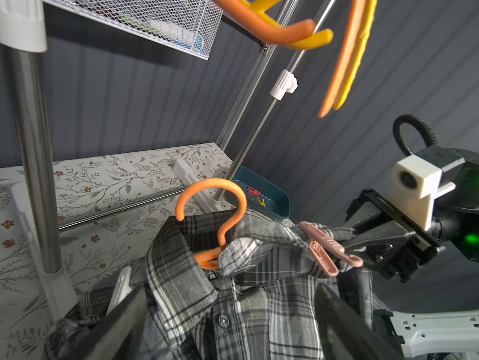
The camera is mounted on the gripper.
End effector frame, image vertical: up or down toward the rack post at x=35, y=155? Up from the camera's view.
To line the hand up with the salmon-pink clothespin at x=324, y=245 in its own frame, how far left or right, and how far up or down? Go 9.4 cm to the right and 5.5 cm down.
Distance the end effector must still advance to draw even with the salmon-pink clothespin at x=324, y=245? Roughly 8.7 cm ahead of the tips.
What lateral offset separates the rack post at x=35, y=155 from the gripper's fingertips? Best guess: 17.7 cm to the left.
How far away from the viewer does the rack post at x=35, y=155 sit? 18.3 cm, roughly.
